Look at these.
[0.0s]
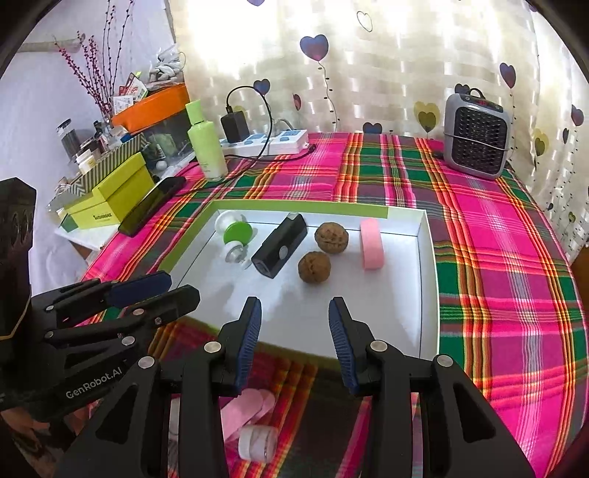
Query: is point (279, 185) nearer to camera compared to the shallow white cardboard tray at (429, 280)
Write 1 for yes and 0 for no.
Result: 0
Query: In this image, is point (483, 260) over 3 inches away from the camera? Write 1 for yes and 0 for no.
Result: 1
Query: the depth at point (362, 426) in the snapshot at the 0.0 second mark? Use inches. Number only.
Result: 4.3
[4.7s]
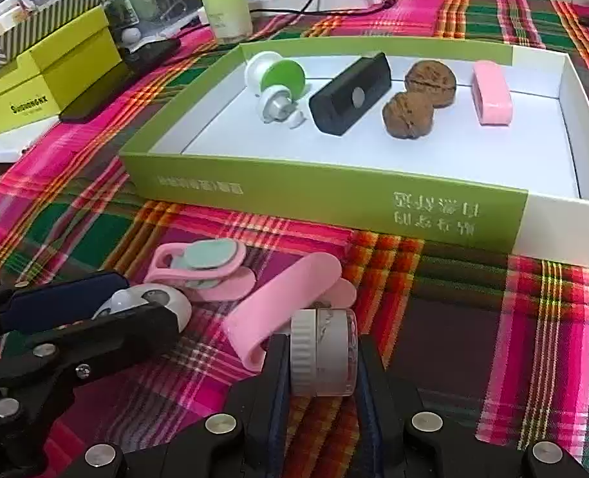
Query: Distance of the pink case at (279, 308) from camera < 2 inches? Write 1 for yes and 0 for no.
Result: 0
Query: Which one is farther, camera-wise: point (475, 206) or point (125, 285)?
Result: point (125, 285)
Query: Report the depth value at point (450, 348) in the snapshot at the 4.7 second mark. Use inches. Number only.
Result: 5.0
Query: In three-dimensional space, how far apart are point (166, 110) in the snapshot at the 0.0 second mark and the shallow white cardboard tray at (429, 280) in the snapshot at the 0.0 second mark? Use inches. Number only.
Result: 24.7
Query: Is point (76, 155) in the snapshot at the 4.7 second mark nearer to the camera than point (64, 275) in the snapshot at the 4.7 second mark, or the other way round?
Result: point (64, 275) in the snapshot at the 4.7 second mark
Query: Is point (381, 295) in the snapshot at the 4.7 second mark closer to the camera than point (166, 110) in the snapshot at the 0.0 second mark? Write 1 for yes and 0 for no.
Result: 1
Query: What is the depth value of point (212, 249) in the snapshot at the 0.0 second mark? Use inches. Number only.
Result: 10.0
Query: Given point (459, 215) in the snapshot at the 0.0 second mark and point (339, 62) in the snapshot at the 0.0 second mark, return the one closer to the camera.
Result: point (459, 215) in the snapshot at the 0.0 second mark
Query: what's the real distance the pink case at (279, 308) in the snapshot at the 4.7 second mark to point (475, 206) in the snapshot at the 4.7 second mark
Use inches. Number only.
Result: 3.1
